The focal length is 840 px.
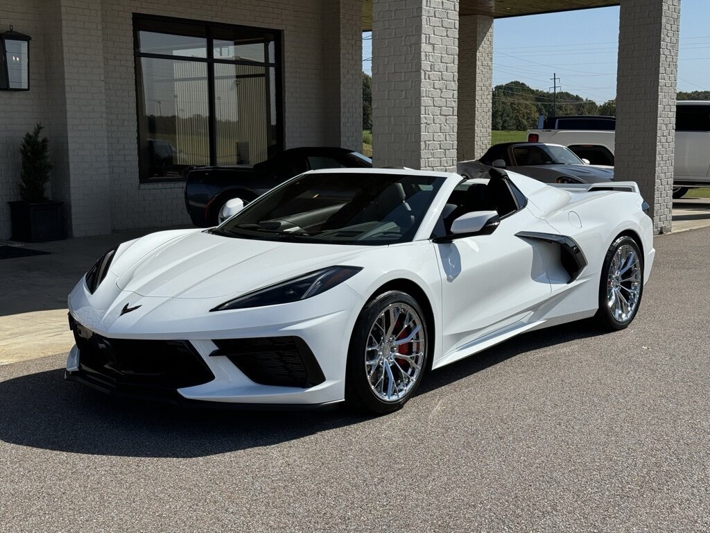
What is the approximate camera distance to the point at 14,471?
13.0ft

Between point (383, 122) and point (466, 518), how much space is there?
6.30 m

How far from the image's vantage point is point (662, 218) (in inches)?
552

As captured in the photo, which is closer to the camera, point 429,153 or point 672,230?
point 429,153

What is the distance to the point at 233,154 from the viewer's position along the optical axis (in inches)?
639

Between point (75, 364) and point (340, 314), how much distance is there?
160 cm

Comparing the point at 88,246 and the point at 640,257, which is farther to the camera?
the point at 88,246

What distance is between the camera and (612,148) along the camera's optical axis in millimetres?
22812

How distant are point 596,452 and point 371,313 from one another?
135 centimetres

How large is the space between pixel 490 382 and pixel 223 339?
1.99 metres

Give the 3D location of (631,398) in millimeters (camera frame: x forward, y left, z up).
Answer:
(5047, -1660, -794)

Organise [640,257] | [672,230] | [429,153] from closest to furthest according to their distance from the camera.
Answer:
1. [640,257]
2. [429,153]
3. [672,230]

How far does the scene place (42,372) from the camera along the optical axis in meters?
5.66

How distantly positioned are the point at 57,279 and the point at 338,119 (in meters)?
8.93

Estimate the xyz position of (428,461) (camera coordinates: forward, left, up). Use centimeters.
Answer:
(407, -35, -94)

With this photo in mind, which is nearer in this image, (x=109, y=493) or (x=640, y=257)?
(x=109, y=493)

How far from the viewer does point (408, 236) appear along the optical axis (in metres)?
5.08

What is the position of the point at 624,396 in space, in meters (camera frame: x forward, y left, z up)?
(5.09, -1.63, -0.79)

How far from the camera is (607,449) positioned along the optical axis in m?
4.21

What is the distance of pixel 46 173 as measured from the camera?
40.9 feet

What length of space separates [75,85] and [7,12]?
1.35 m

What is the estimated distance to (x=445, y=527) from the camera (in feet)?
11.0

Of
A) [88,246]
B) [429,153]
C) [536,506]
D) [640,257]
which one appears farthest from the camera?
[88,246]
